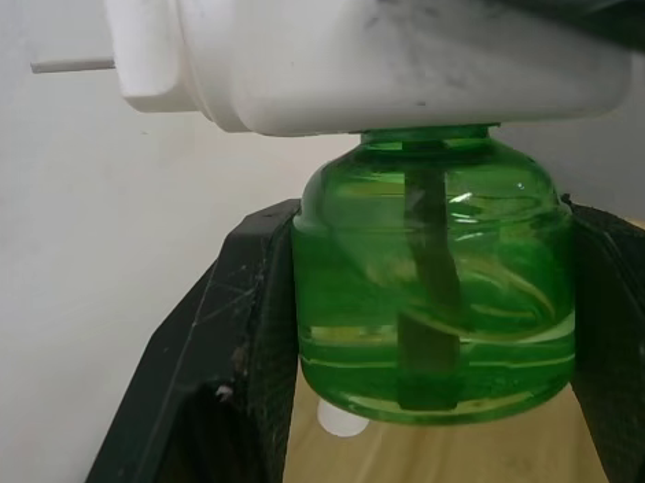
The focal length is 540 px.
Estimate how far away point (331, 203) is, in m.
0.07
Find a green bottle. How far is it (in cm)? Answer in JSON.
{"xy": [431, 233], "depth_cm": 6.7}
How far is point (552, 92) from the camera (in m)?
0.06
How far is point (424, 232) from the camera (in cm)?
6.7
